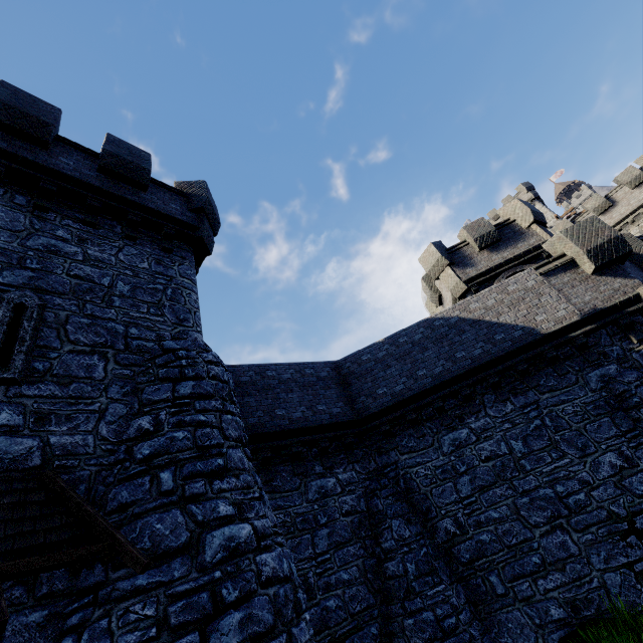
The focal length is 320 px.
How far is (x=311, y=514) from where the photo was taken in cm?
921

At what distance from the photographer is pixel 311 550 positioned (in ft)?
28.3

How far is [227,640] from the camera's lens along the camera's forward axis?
4180 mm

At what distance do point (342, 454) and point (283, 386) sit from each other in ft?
9.93

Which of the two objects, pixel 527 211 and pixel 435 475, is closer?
pixel 435 475

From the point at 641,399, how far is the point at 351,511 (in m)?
8.97

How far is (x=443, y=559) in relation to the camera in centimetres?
895

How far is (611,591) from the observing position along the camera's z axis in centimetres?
784

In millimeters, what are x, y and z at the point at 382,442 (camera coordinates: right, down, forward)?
(2142, 4266, 11328)

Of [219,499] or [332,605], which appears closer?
[219,499]

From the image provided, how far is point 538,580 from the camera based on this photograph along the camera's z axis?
835 cm

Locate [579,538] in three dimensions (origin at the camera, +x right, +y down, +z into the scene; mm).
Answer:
(6801, 5714, 8484)

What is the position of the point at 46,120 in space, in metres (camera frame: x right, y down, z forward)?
(-7.60, -5.57, 8.89)

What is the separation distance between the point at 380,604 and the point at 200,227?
1234 centimetres

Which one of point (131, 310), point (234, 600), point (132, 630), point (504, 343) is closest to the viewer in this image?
point (132, 630)

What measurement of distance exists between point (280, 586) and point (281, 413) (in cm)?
545

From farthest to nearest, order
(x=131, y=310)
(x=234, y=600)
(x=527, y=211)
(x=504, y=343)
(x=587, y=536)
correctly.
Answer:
(x=527, y=211)
(x=504, y=343)
(x=587, y=536)
(x=131, y=310)
(x=234, y=600)

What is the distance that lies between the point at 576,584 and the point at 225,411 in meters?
9.76

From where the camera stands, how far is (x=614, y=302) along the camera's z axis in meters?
10.5

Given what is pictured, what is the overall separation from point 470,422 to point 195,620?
929 cm

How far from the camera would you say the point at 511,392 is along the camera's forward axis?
10727mm

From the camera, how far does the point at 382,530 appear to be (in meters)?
9.40
